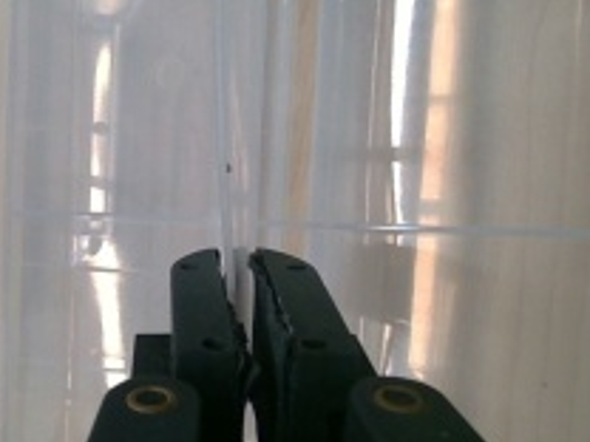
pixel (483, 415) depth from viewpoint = 26.9 centimetres
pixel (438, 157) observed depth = 27.6 centimetres
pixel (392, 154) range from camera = 28.1 centimetres
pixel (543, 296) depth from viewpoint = 26.4 centimetres
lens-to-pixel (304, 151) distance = 29.1 centimetres
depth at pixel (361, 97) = 28.5 centimetres
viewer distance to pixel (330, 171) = 28.8 centimetres
